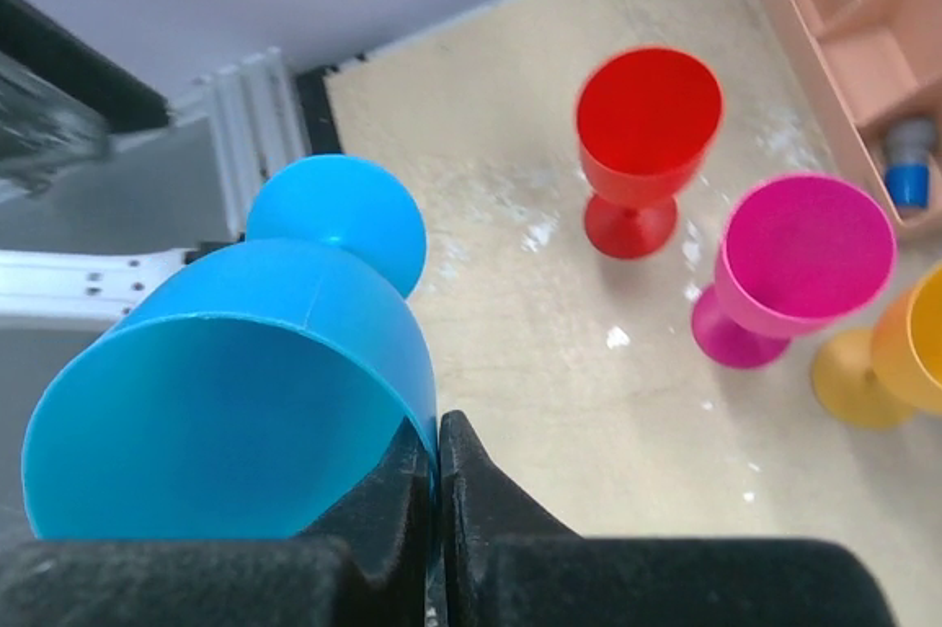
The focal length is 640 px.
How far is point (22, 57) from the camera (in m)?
0.244
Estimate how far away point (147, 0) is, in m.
0.548
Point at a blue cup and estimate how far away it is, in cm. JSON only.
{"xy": [231, 409], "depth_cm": 17.1}
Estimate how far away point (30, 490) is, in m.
0.119
